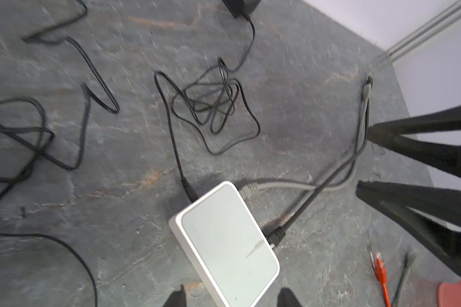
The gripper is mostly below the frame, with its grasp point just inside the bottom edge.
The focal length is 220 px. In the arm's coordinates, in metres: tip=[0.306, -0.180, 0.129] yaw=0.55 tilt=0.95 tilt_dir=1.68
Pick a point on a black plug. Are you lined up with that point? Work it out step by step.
Black plug: at (277, 236)
Going straight down, the gripper lands at: (154, 287)
Offset right in the image: about 0.126 m
Offset up in the image: about 0.043 m
Image right, in the arm's axes = (cos(yaw), sin(yaw)) = (cos(0.55), sin(0.55)) = (0.853, 0.523)
Image up, in the arm's axes = (-sin(yaw), cos(yaw)) = (-0.523, 0.853)
Move = offset right * image right + offset up * image up = 0.126 * (0.853, 0.523) + 0.043 * (-0.523, 0.853) = (0.085, 0.103) m
Target = tip + move = (0.306, -0.180) + (0.085, 0.103) = (0.391, -0.077) m
Length of the move = sqrt(0.085^2 + 0.103^2) = 0.134 m
Lined up (within 0.02 m)? 0.134 >= 0.02, so no
